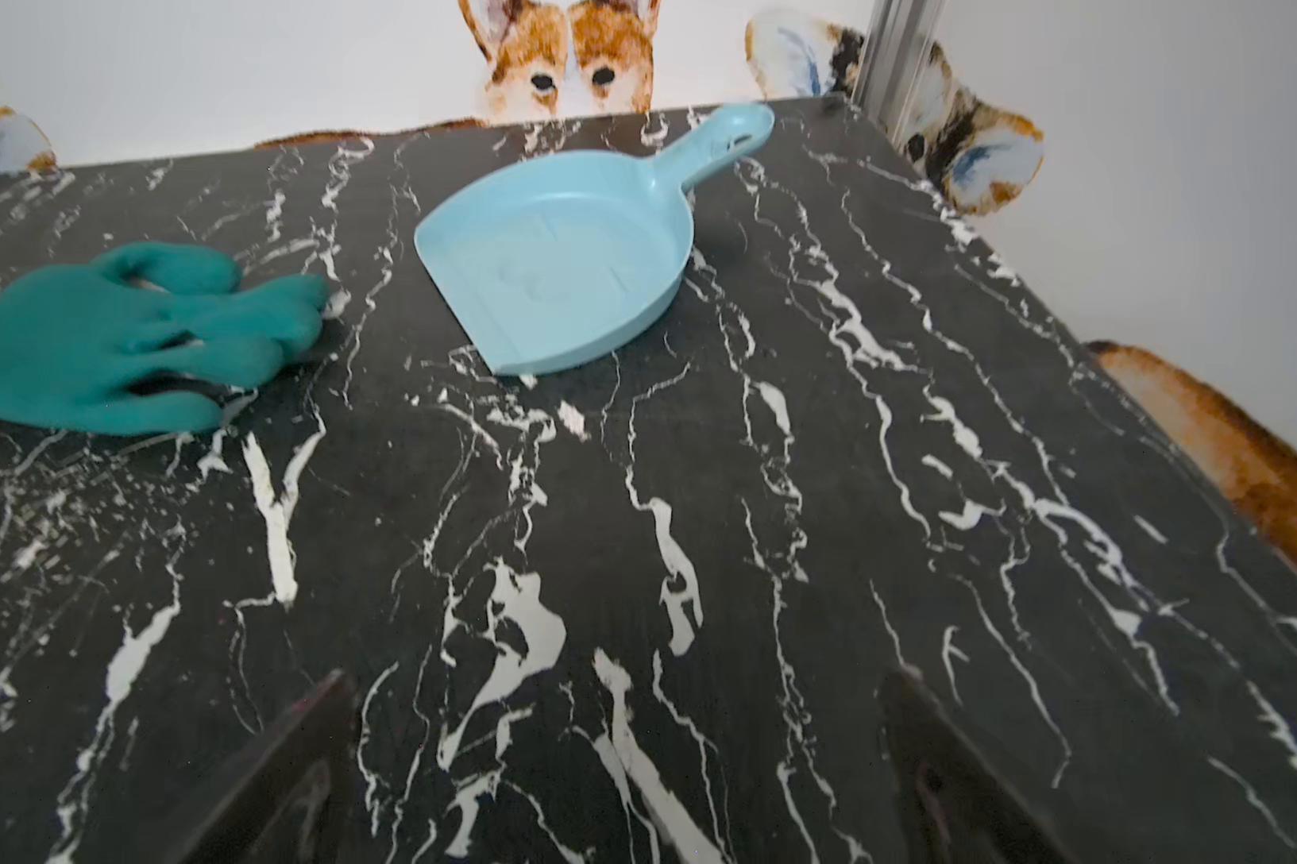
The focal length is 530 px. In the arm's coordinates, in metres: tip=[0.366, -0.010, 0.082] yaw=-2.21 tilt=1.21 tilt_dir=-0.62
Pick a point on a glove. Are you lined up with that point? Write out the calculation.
Glove: at (46, 359)
Where the gripper would land if it went straight down: (636, 782)
Gap right in the picture ≈ -0.255 m
Gap up in the picture ≈ 0.135 m
Picture right, in the arm's axes = (cos(yaw), sin(yaw)) = (cos(-2.21), sin(-2.21)) = (-0.597, -0.803)
Picture up, in the arm's axes = (-sin(yaw), cos(yaw)) = (0.803, -0.597)
Move = gap right * picture right + gap up * picture up = -0.255 * (-0.597, -0.803) + 0.135 * (0.803, -0.597) = (0.261, 0.124) m
New position = tip + move = (0.366, -0.010) + (0.261, 0.124) = (0.627, 0.114) m
Distance to move = sqrt(0.261^2 + 0.124^2) = 0.289 m
Lined up (within 0.02 m)? 0.289 >= 0.02, so no
